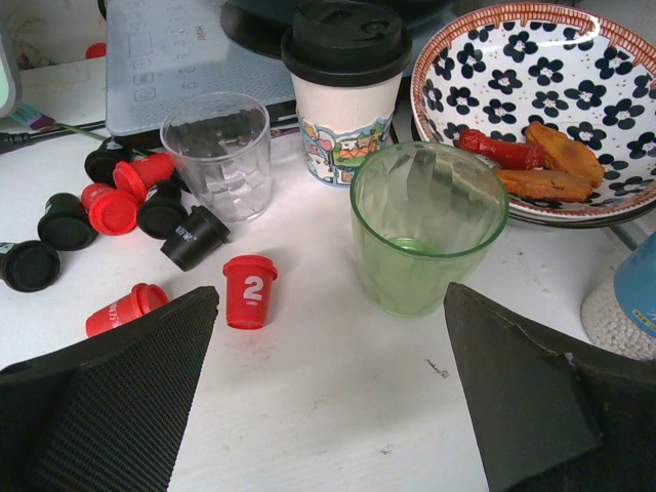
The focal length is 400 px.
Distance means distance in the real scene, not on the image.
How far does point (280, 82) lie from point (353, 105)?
11.2 centimetres

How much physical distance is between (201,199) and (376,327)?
155mm

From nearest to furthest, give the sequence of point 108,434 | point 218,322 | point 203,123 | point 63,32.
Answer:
point 108,434 < point 218,322 < point 203,123 < point 63,32

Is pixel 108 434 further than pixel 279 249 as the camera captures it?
No

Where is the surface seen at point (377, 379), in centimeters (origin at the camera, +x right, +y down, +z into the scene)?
(2.9, 8.1, 24.8)

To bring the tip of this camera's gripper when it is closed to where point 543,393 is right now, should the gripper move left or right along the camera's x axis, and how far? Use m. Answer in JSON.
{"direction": "right", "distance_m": 0.049}

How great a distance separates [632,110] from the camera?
1.053 feet

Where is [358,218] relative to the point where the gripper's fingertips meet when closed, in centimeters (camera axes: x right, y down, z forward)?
(1.9, -3.3, 5.6)

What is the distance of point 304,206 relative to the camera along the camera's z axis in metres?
0.33

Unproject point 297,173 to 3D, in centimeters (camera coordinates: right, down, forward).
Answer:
(-2.9, -6.6, 35.3)

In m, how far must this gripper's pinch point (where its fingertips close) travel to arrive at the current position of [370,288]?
0.12

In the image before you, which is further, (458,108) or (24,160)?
(24,160)

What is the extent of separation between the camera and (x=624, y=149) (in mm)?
314

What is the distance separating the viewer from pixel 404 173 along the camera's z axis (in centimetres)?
25.2

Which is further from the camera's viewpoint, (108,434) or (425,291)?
(425,291)

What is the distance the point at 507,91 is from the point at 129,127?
315mm

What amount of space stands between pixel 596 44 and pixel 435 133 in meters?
0.17

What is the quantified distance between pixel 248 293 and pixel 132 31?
327mm

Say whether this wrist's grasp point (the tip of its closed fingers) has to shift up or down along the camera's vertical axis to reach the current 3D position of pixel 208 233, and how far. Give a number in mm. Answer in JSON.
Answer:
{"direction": "up", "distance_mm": 29}

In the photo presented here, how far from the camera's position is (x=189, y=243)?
0.28m

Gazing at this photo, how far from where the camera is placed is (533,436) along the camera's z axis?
0.278ft

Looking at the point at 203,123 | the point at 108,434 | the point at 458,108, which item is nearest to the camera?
the point at 108,434

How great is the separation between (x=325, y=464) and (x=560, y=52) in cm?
37.3

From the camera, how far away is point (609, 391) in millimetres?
61

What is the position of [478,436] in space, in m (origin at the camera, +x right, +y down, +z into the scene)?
(0.043, 0.055, 0.117)

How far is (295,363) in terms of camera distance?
0.26 meters

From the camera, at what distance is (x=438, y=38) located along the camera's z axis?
326mm
